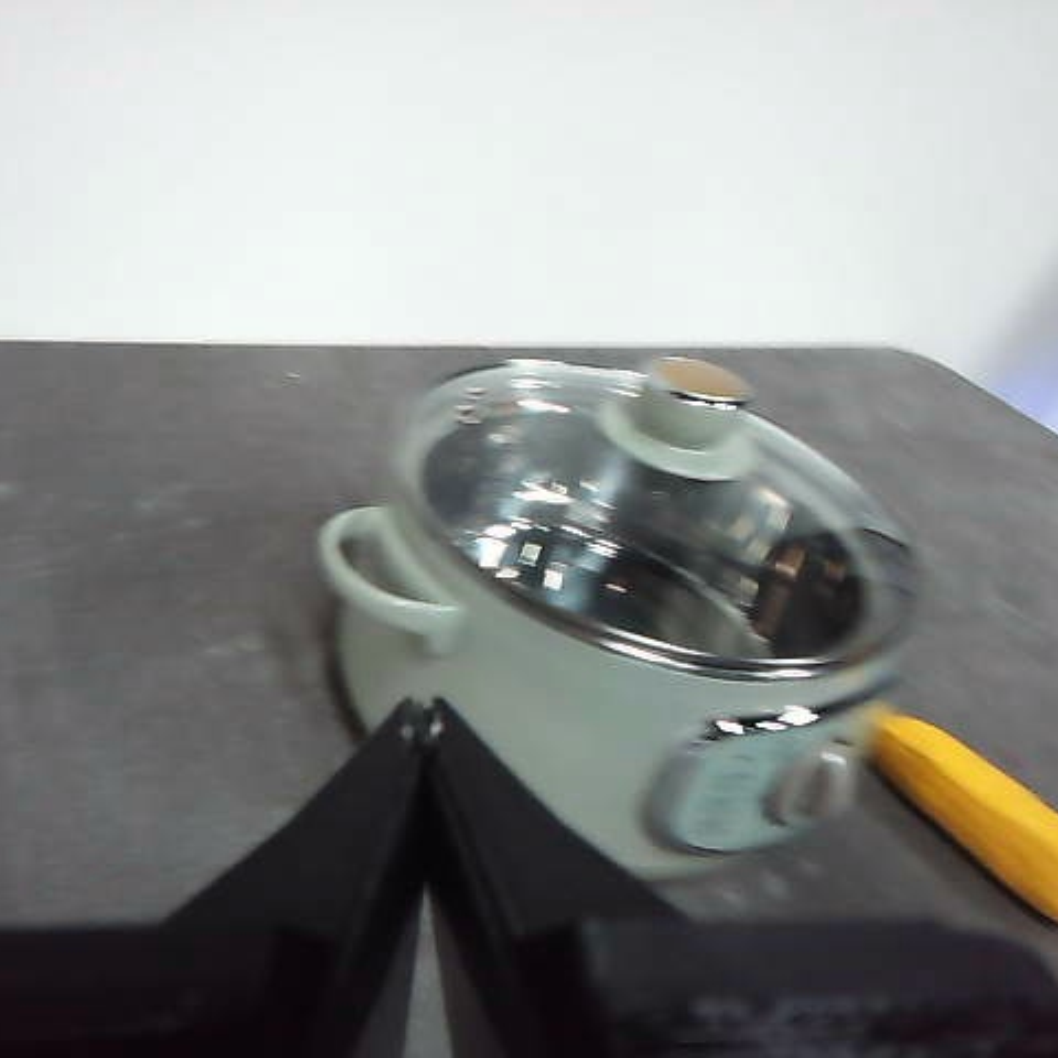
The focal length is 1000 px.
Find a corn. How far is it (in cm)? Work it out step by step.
Location: (995, 816)
Edge pixels: (971, 856), (1020, 783)
Size in the image = √((1020 - 971)² + (856 - 783)²) = 88 px
Actual size ≈ 4.3 cm
Depth = focal length × actual size / size in the image = 1000 × 4.3 / 88 = 48.9 cm
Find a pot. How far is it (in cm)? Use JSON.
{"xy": [629, 642], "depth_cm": 35.3}
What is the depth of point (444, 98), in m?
0.77
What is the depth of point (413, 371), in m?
0.82
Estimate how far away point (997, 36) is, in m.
0.95
